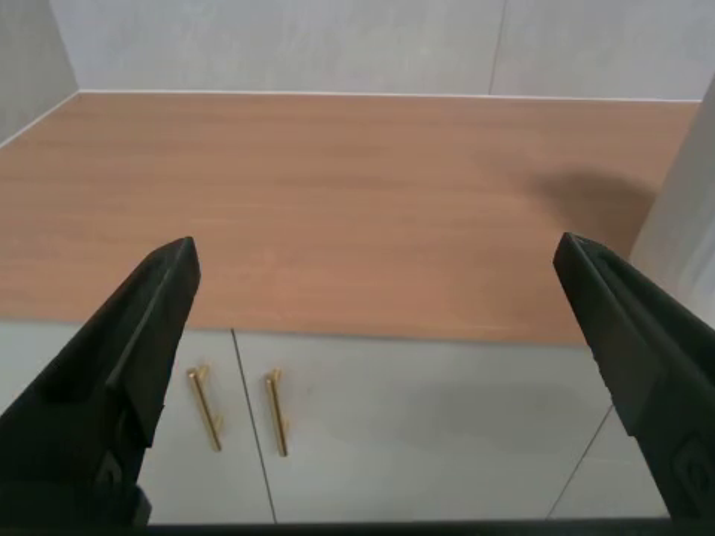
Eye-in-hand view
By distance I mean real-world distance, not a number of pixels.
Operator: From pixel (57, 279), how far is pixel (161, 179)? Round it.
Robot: About 21 centimeters
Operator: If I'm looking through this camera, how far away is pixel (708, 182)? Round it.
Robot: About 39 centimeters
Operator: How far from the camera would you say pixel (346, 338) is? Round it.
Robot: About 46 centimeters
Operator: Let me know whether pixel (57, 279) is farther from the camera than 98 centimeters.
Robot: No
